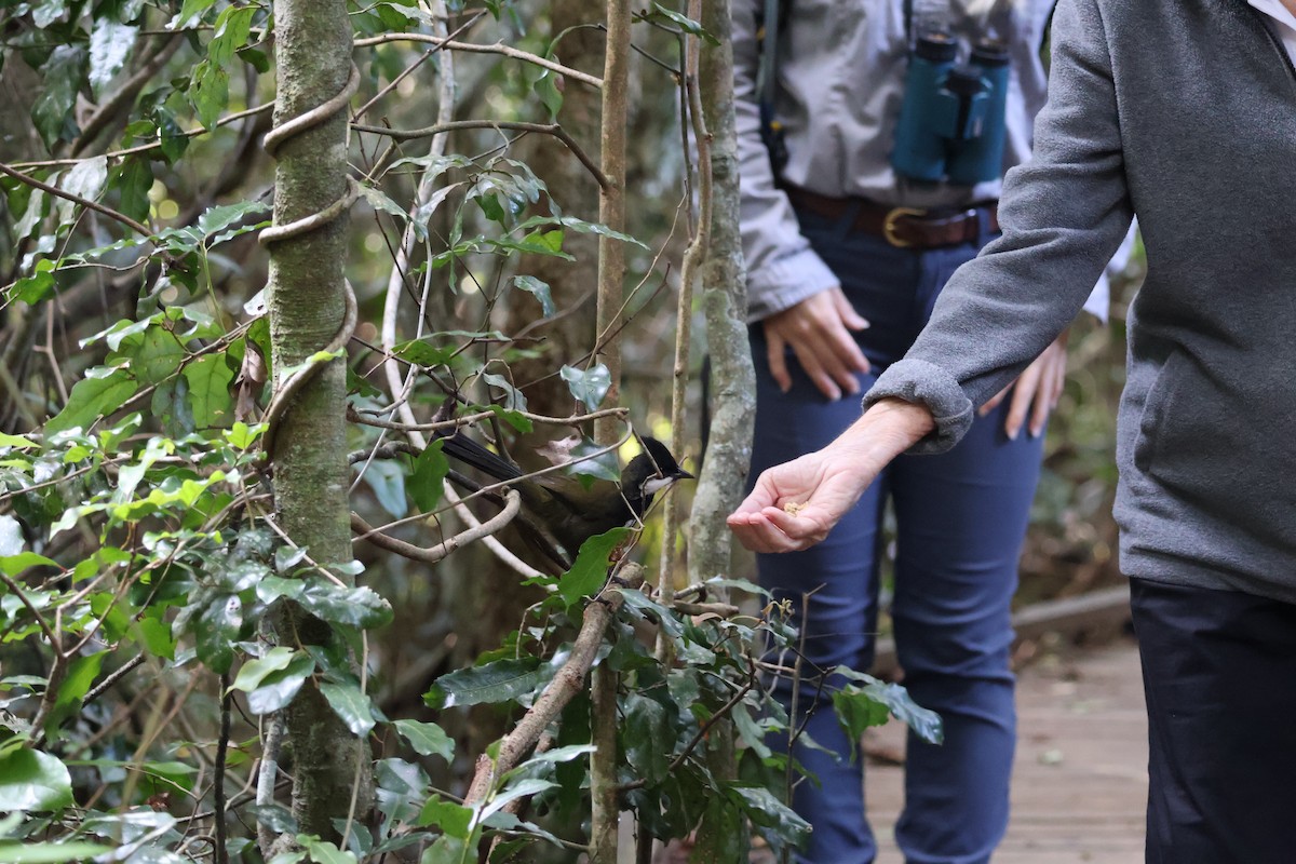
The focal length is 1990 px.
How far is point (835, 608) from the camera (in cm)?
201.1
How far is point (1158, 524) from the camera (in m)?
1.543
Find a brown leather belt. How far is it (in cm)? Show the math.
Pixel: (900, 220)
Opposite edges: (793, 205), (996, 231)
Size in pixels = sqrt((996 - 793)^2 + (231 - 205)^2) = 205 px
Physical size ≈ 20.7 cm
Depth = focal length * physical size / size in pixels = 1990 * 20.7 / 205 = 200.9 cm
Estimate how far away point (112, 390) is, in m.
1.508
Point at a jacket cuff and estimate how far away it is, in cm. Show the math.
Pixel: (928, 395)
Opposite edges: (889, 368), (963, 433)
Size in pixels = sqrt((963 - 889)^2 + (433 - 368)^2) = 98 px
Physical size ≈ 7.2 cm
Depth = focal length * physical size / size in pixels = 1990 * 7.2 / 98 = 146.2 cm
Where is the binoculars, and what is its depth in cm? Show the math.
Pixel: (953, 112)
Opposite edges: (942, 179), (953, 38)
Size in pixels = sqrt((953 - 942)^2 + (179 - 38)^2) = 141 px
Physical size ≈ 14.1 cm
Depth = focal length * physical size / size in pixels = 1990 * 14.1 / 141 = 199.0 cm
